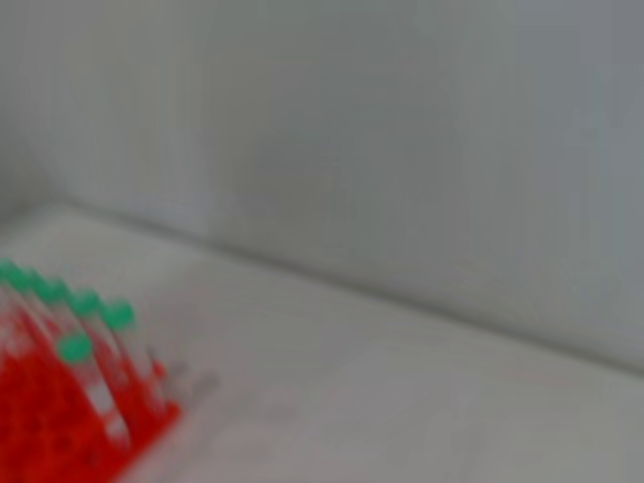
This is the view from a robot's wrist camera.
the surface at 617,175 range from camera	402 millimeters
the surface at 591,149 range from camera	402 millimeters
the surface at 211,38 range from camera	529 millimeters
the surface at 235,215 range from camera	642 millimeters
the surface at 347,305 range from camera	584 millimeters
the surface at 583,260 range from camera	449 millimeters
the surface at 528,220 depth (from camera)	456 millimeters
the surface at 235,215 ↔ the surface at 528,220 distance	309 millimeters
